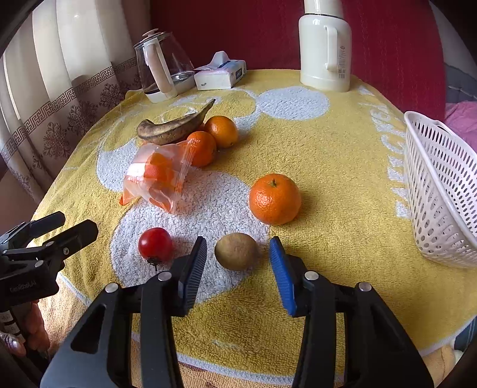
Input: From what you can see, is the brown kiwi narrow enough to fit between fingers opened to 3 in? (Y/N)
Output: Y
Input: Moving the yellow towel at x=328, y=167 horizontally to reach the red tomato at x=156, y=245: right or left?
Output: Left
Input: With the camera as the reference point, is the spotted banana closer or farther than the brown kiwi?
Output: Farther
